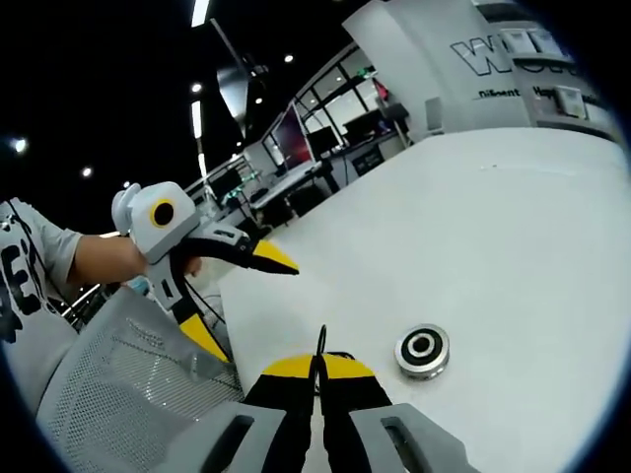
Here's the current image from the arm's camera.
[request] How far would I have to move to get from pixel column 483, row 324 to pixel column 457, row 149 in a straight line (cm)?
[reply] ~64.2 centimetres
[request] So how far away from us is pixel column 346, row 105 in this picture (cm)?
[reply] The depth is 313.1 centimetres.
[request] Depth check: which is nearer the camera, pixel column 400, row 250 or pixel column 398, row 197?
[reply] Going with pixel column 400, row 250.
[request] Give me the range from the camera to pixel column 457, row 149. Use cm.
[reply] It's roughly 51.3 centimetres from the lens.
[request] Estimate the camera's range to pixel column 211, row 169. Use cm.
[reply] It's roughly 442.5 centimetres from the lens.
[request] farther from camera: pixel column 483, row 324 or pixel column 353, row 100?
[reply] It's pixel column 353, row 100.
